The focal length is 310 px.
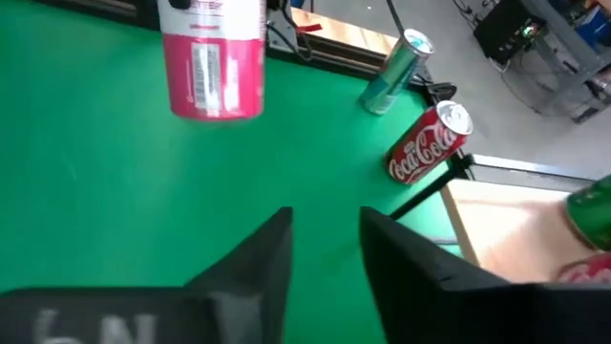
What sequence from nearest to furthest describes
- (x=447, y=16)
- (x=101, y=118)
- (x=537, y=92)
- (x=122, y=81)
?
(x=101, y=118) → (x=122, y=81) → (x=537, y=92) → (x=447, y=16)

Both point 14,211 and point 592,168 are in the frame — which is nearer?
point 14,211

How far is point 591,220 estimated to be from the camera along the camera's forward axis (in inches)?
11.17

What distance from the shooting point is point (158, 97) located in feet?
1.32

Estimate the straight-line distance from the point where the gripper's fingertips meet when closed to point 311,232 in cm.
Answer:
26.6

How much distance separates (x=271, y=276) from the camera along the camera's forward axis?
0.07m

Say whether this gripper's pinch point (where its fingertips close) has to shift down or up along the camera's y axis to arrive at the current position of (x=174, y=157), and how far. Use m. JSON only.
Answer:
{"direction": "up", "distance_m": 0.033}

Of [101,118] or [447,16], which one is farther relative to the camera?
[447,16]

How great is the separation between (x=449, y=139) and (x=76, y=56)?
48.1 cm

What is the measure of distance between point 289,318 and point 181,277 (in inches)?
4.43

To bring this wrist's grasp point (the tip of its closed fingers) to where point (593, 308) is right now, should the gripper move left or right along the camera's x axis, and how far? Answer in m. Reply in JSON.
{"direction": "right", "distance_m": 0.022}

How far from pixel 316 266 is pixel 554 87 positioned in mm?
3407

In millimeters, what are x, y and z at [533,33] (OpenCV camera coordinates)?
(2003, -1178, 2675)

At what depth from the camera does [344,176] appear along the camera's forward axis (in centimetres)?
43.6

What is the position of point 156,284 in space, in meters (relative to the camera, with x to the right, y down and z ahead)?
(-0.136, 0.106, 0.284)

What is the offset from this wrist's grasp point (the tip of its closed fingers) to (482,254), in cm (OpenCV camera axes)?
(13.2, 4.9, 13.5)

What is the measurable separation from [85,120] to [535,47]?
12.026ft

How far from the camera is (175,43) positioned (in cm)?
18.0

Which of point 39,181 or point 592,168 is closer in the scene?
point 39,181

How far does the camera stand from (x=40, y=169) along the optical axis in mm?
303

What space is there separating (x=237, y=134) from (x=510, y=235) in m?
0.32

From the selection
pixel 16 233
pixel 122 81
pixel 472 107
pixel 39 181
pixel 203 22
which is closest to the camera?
pixel 203 22

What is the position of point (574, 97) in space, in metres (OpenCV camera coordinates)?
(2.386, -0.626, 2.703)

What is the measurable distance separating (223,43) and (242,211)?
213 mm

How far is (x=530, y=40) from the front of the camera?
8.957ft

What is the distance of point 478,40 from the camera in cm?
297.4

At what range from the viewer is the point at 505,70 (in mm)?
2822
